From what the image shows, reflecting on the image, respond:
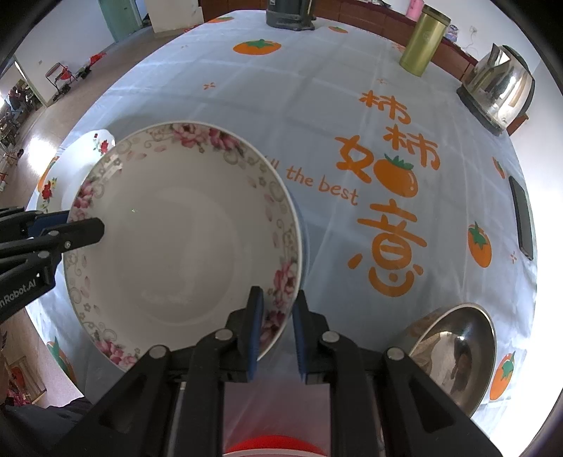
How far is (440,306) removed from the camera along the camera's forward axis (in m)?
0.159

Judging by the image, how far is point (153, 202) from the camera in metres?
0.146

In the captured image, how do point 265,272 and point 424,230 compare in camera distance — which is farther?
point 424,230

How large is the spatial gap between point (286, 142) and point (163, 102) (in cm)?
20.0

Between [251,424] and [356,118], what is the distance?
33.9 centimetres

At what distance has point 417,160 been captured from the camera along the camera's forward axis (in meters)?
0.205

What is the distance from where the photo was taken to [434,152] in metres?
0.211

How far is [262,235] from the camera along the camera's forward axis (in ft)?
0.449

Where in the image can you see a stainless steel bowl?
[457,355]

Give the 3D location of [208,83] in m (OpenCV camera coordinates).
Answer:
(-0.097, -0.229, 0.241)

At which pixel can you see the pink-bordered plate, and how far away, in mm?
(183, 246), 147 mm

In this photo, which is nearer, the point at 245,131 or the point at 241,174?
the point at 241,174

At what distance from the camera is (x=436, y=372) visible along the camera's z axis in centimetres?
12.8

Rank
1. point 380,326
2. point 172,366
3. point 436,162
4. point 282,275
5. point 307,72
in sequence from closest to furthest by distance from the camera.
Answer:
point 172,366
point 282,275
point 380,326
point 436,162
point 307,72

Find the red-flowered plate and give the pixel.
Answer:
(88, 148)

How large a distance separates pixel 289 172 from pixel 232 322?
14.9cm

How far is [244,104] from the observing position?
0.223 meters

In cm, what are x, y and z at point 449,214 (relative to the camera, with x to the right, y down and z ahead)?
(20.0, -3.0, 18.7)

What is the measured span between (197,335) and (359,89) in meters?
0.355

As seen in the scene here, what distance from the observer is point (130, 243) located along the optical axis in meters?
0.144
